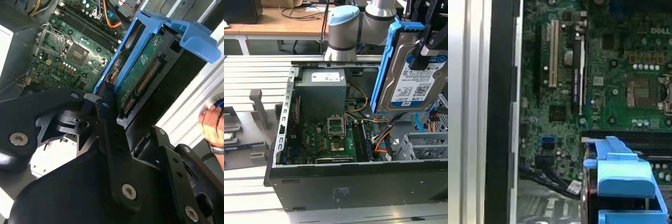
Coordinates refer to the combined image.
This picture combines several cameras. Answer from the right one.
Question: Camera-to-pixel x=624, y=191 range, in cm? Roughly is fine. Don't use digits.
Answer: eleven centimetres

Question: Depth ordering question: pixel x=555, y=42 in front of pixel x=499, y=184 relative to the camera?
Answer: no

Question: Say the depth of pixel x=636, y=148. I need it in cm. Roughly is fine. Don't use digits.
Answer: forty-six centimetres

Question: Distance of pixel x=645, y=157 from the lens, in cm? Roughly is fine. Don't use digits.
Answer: forty-five centimetres

